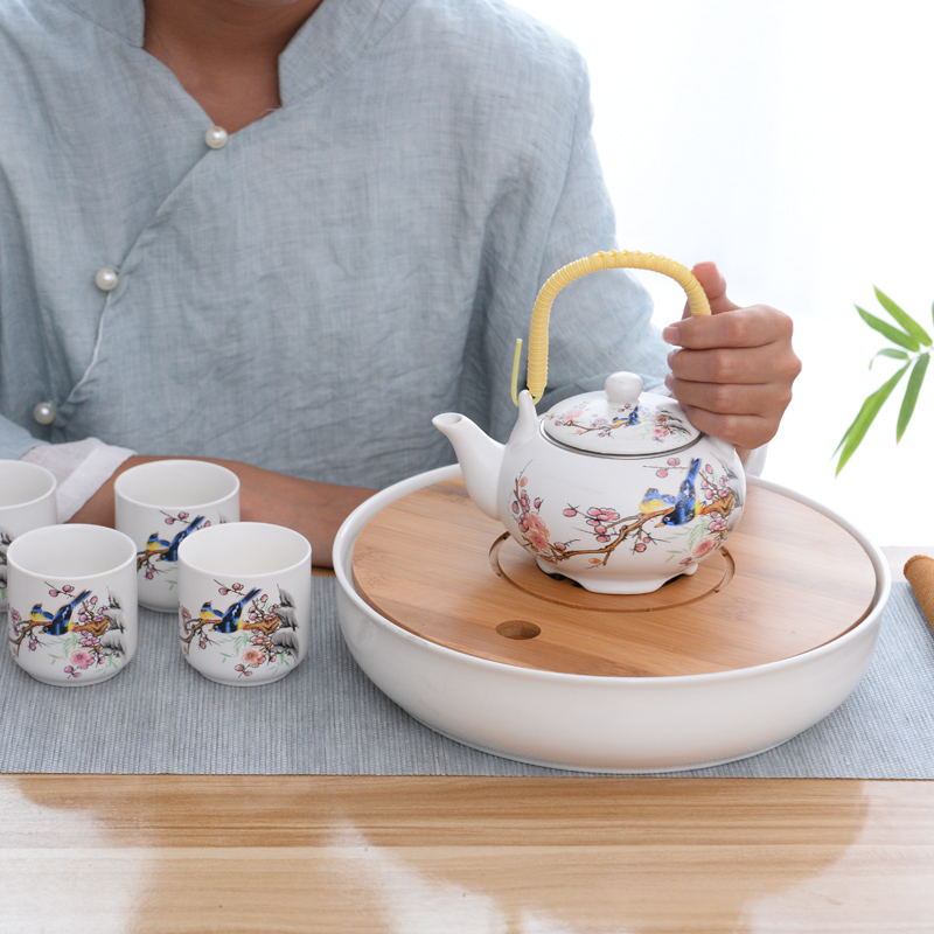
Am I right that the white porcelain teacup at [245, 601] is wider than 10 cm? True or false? False.
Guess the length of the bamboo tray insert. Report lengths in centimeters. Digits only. 26.5
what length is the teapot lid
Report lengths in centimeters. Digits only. 8.1
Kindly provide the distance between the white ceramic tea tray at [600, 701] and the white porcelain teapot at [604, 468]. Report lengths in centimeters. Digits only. 12.3
